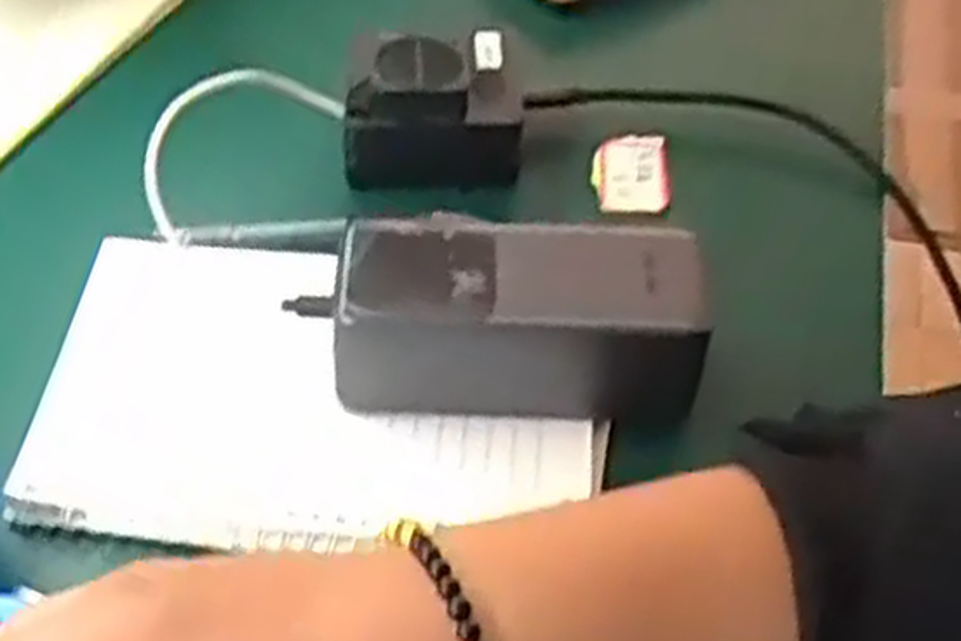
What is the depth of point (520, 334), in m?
0.46
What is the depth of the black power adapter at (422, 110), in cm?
58.1
